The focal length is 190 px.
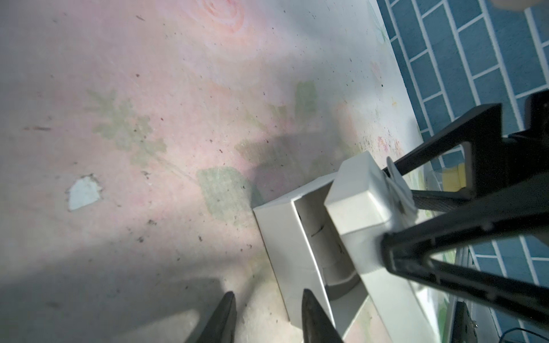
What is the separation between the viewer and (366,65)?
0.938 ft

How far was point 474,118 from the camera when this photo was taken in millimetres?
106

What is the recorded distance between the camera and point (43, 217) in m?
0.064

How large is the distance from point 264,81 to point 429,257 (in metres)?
0.134

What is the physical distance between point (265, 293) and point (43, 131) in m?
0.115

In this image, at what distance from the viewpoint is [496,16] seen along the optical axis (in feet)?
1.121

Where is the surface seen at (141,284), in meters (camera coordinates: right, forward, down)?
(-0.050, 0.076, 0.037)

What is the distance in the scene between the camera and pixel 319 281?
0.301 ft

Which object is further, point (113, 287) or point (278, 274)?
point (278, 274)

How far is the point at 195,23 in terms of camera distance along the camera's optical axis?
0.377ft

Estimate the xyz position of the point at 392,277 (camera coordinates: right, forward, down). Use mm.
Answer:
(53, 82, 37)

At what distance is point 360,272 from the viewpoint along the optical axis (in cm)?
8.4

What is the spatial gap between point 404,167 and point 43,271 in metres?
0.188

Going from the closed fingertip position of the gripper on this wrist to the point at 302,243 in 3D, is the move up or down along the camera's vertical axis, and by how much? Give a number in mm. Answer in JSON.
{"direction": "up", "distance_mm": 23}

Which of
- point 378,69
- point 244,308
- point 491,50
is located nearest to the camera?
point 244,308

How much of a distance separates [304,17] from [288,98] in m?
0.106

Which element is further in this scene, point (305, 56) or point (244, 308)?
point (305, 56)

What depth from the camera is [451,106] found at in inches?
16.30

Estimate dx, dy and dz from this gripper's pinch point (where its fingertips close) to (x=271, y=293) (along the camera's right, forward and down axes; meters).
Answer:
(0.002, 0.015, 0.008)

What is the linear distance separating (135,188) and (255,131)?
0.241 ft

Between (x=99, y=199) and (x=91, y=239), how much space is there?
1.4 cm

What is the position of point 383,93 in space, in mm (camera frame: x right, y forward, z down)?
(187, 311, -138)

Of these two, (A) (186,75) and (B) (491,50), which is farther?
(B) (491,50)

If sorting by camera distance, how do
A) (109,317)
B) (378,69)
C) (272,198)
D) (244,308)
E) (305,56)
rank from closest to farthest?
(109,317) → (244,308) → (272,198) → (305,56) → (378,69)

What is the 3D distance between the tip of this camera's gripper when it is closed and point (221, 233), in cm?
3.6

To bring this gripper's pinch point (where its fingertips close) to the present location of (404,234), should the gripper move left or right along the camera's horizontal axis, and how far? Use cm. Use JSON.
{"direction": "right", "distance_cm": 4.9}

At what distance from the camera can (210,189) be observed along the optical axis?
0.101 meters
